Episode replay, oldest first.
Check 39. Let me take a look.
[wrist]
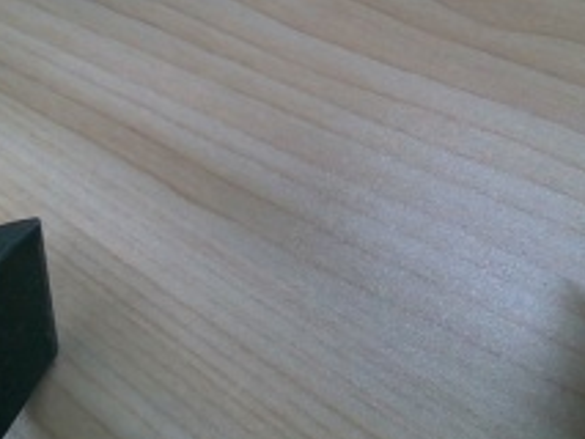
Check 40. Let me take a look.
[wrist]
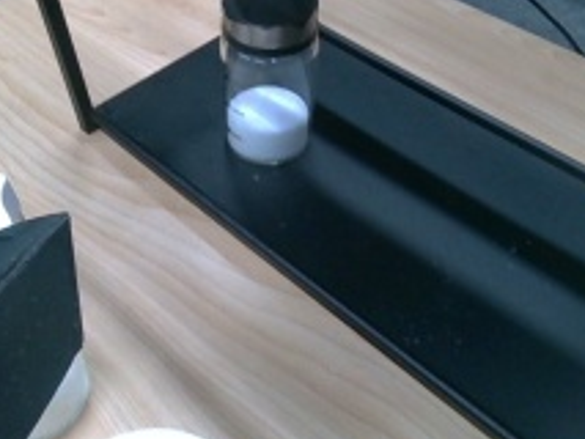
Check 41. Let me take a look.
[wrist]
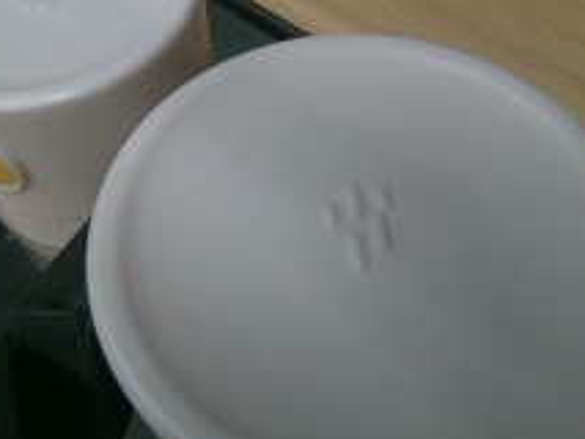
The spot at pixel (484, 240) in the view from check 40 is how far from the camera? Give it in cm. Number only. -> 36.1
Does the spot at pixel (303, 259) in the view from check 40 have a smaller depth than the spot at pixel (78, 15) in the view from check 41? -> No
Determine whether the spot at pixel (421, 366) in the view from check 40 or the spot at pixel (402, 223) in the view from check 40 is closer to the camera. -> spot at pixel (421, 366) in the view from check 40
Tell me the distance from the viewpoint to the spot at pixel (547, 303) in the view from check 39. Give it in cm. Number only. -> 10.1
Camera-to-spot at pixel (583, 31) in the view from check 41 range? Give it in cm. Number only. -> 30.2
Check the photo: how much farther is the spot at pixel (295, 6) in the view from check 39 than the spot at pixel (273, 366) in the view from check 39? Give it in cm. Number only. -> 3.1
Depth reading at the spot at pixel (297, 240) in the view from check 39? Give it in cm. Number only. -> 10.5
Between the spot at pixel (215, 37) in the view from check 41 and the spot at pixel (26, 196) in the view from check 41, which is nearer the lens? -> spot at pixel (26, 196) in the view from check 41
